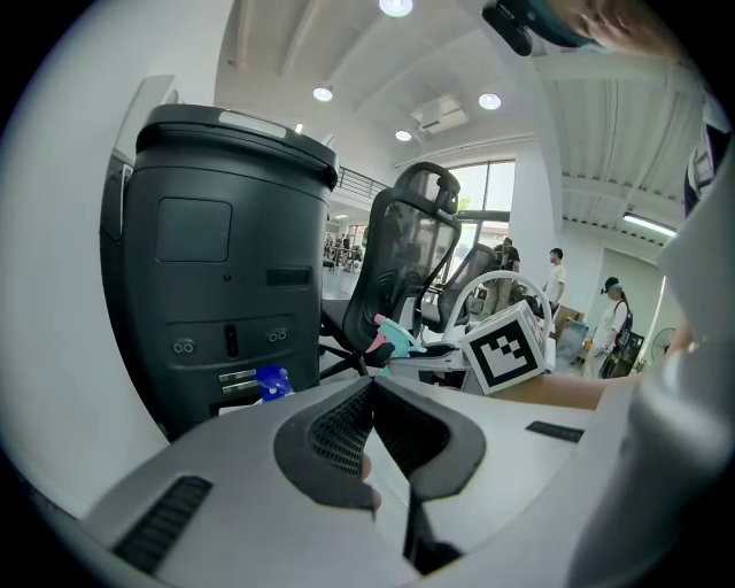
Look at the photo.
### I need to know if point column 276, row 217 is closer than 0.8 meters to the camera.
Yes

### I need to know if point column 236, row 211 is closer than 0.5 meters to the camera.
Yes

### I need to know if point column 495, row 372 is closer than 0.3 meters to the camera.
Yes

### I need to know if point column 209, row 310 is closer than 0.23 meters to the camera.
No

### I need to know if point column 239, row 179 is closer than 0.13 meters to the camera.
No

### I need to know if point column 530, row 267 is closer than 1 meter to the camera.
No

